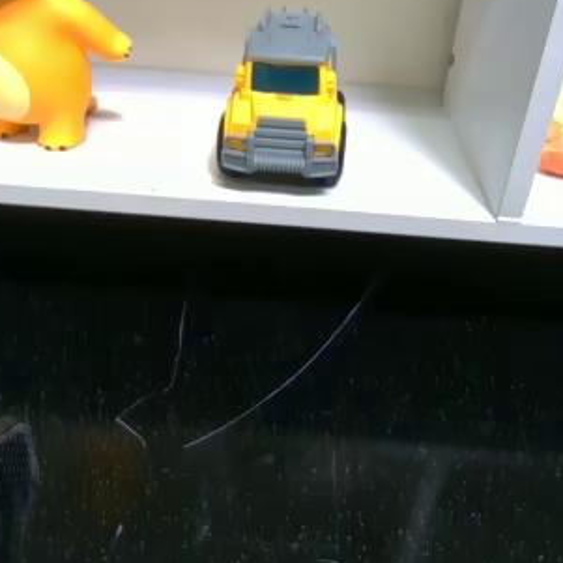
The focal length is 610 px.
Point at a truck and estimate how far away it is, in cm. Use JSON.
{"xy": [285, 96], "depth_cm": 28.4}
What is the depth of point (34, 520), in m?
0.249
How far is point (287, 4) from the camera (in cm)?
42.0
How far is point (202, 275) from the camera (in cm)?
39.7
